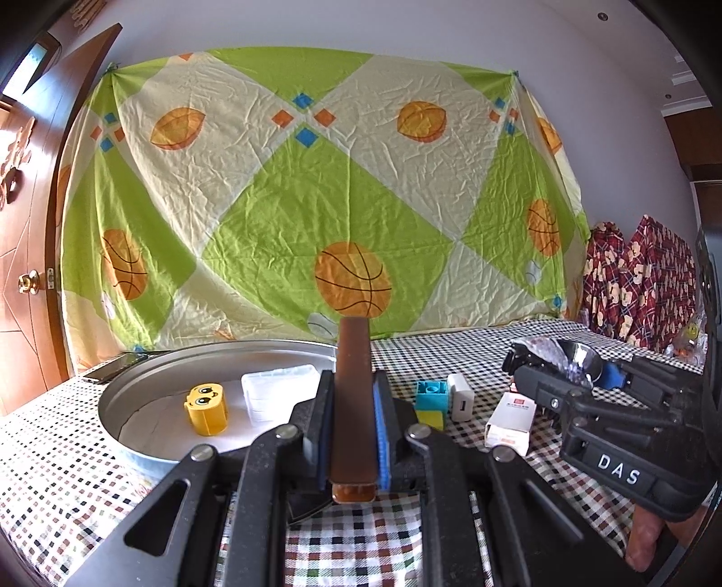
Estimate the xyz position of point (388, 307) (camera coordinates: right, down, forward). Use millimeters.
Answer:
(74, -3, 577)

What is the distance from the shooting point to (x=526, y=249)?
0.61 metres

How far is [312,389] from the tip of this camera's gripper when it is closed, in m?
0.16

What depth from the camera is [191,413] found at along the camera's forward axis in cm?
22.4

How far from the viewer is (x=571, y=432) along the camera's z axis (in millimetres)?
77

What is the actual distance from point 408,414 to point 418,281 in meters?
0.51

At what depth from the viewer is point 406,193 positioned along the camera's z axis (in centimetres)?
54.4

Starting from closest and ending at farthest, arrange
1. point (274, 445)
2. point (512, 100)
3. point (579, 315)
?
point (274, 445) < point (512, 100) < point (579, 315)

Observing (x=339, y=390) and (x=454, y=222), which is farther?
(x=454, y=222)

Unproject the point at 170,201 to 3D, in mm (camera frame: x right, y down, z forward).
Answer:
(-384, -226, 456)

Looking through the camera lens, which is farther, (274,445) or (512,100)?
(512,100)

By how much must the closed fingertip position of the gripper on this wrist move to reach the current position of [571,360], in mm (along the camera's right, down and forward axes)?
(141, -2, 3)

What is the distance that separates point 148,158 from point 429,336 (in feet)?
2.51

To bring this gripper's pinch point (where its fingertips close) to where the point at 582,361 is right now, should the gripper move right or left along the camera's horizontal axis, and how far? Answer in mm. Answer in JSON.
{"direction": "right", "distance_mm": 149}

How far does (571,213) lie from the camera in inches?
25.55

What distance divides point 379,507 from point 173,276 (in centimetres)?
56.1

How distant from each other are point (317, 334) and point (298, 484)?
1.711 feet

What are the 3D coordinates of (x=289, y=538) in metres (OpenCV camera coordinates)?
(-0.040, 0.145, 0.126)

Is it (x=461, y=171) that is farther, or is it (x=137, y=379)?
(x=461, y=171)

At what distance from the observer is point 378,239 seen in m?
0.55

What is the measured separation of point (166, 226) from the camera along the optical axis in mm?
473

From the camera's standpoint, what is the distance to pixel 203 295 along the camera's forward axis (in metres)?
0.52

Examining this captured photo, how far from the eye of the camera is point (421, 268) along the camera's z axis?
57.5cm

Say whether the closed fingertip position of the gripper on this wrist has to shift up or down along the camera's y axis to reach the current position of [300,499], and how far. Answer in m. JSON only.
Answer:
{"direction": "down", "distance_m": 0.085}

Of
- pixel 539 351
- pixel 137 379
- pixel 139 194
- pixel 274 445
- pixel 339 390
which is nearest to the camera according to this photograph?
pixel 274 445

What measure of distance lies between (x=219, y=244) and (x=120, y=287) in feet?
0.86

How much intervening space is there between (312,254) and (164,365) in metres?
0.34
